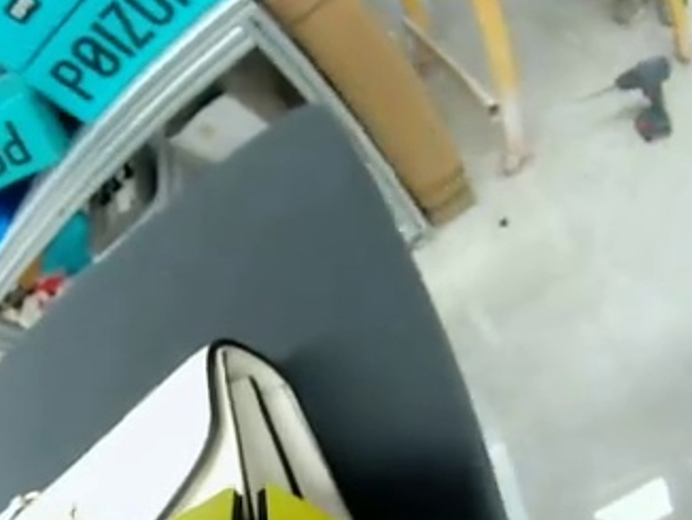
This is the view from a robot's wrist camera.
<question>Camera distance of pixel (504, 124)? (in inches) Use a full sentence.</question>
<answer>Relative to the camera, pixel (504, 124) sits at a depth of 39.0 inches.</answer>
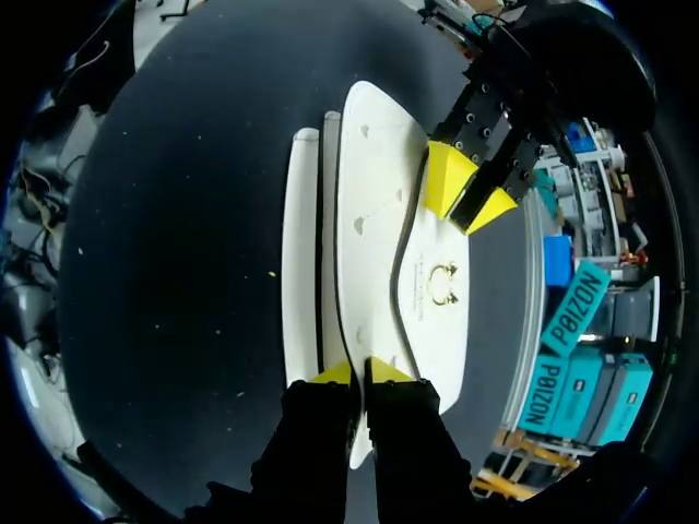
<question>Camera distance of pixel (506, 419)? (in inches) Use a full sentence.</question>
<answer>Relative to the camera, pixel (506, 419) sits at a depth of 27.7 inches.</answer>
